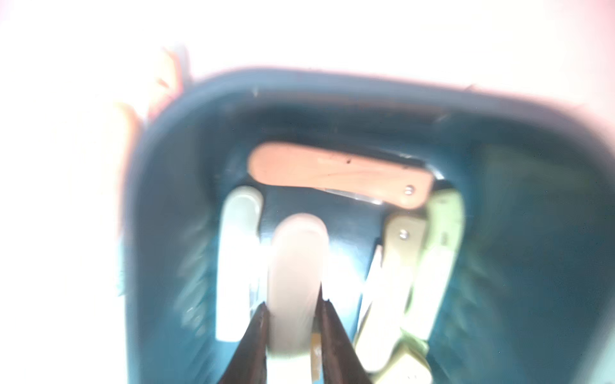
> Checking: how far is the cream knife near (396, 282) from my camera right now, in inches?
Around 5.2 inches.
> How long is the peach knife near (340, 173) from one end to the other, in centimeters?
I'd guess 10.2 centimeters.
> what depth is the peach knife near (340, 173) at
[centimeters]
The depth is 12.1 centimeters.
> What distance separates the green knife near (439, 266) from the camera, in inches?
The green knife near (439, 266) sits about 4.8 inches away.
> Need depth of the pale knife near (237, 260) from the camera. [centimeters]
It's about 13.9 centimeters away.
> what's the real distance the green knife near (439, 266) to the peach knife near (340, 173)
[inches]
They're about 3.0 inches apart.
